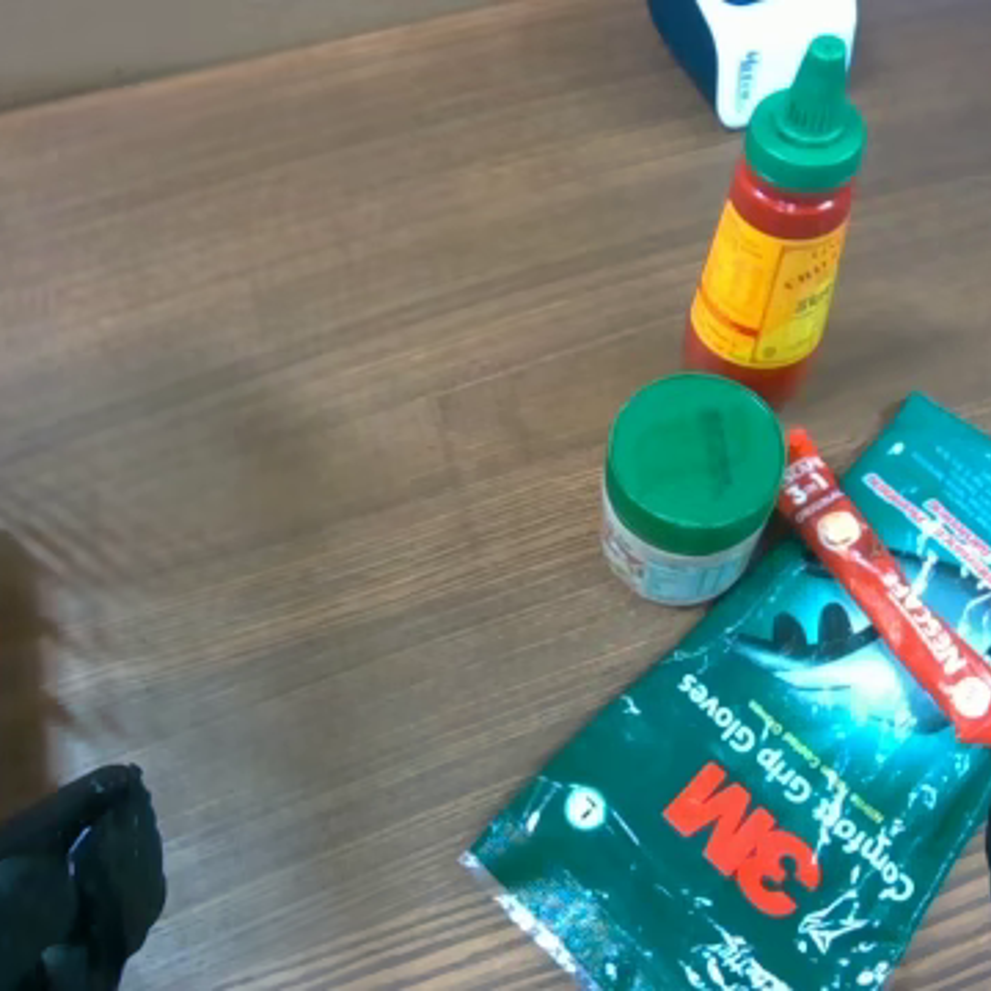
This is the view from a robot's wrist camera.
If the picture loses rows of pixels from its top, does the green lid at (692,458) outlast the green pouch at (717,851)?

No

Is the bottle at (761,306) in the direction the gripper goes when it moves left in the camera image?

No

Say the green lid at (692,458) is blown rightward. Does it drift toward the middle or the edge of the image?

The edge

